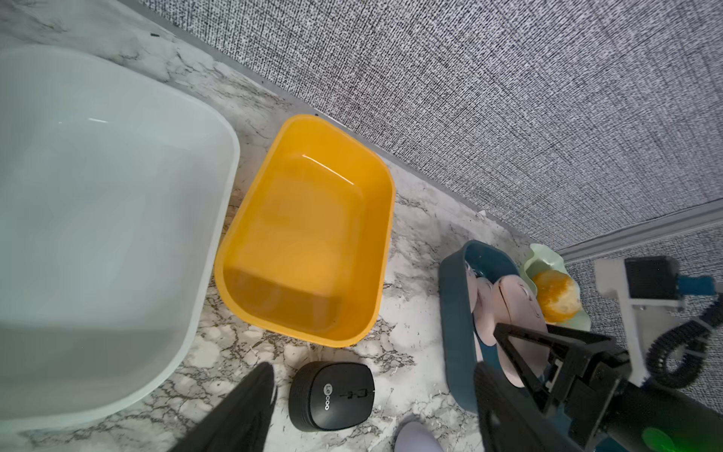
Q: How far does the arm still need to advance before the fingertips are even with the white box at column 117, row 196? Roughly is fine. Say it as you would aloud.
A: Sixteen centimetres.
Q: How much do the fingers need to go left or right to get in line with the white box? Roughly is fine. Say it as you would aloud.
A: Left twenty-three centimetres.
